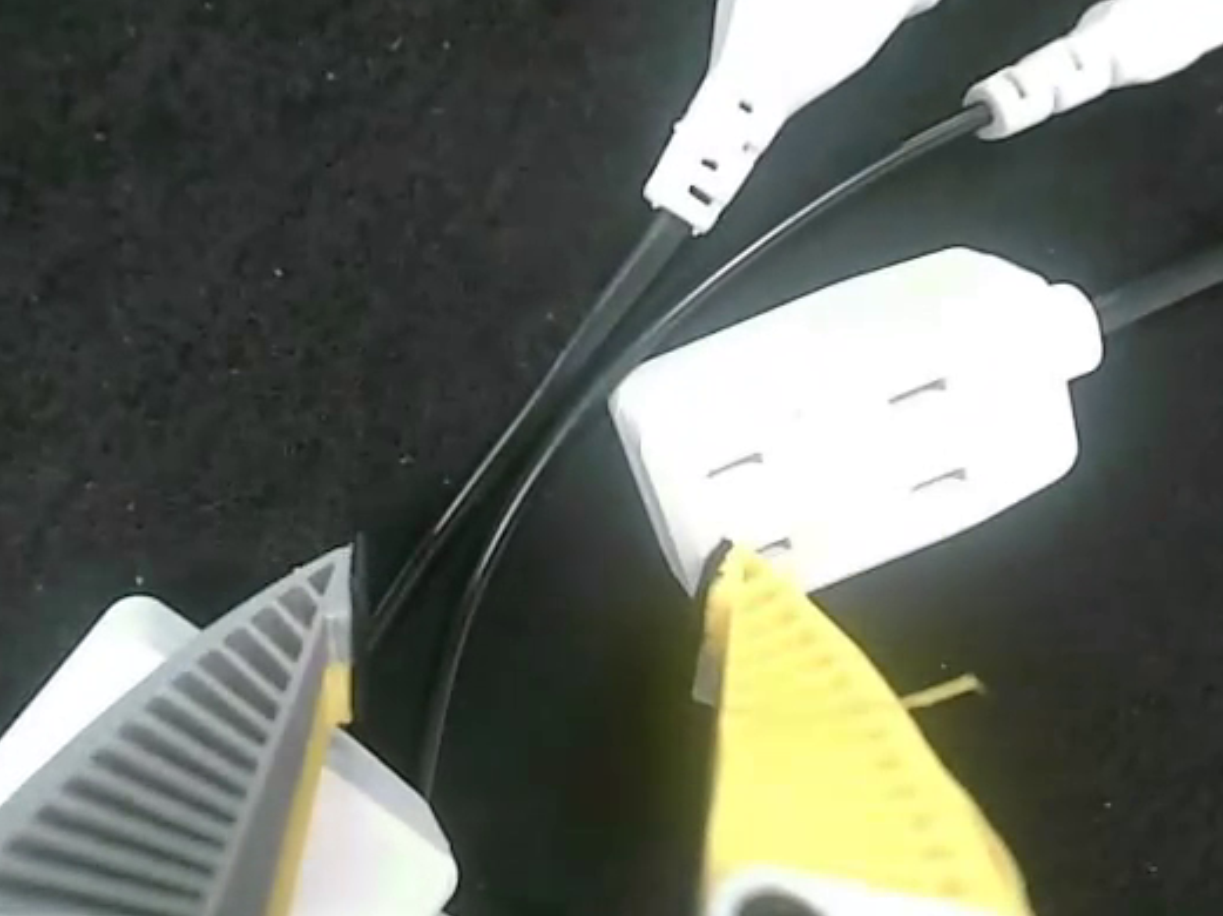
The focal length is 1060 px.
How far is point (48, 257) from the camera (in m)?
0.12
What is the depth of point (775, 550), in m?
0.12
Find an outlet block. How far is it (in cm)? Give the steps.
Pixel: (855, 419)
Opposite edges: (646, 506), (1099, 330)
Size in the image = √((1099 − 646)² + (506 − 330)²) = 486 px
Physical size ≈ 5.9 cm
Distance = focal length × physical size ÷ size in the image = 1060 × 5.9 ÷ 486 = 12.9 cm
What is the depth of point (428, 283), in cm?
12.6
